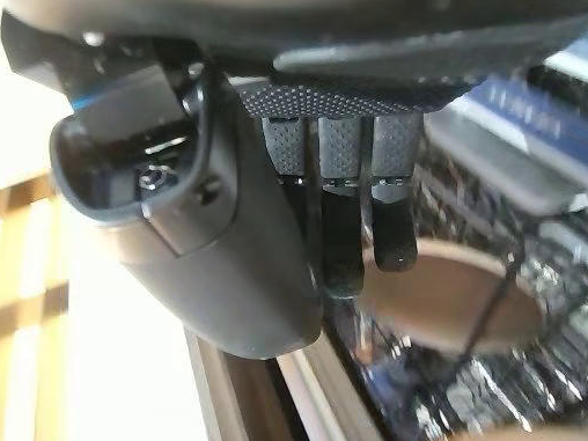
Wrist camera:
Query: camera to the spot at (404, 221) longer than camera to the spot at (65, 26)? (yes/no)
Result: yes
Query: In terms of distance from the camera, does the spot at (284, 241) exceed the spot at (315, 124)? (yes/no)
Result: no
Query: Okay, the spot at (276, 163) versus the spot at (273, 314): which one's closer to the camera?
Result: the spot at (273, 314)
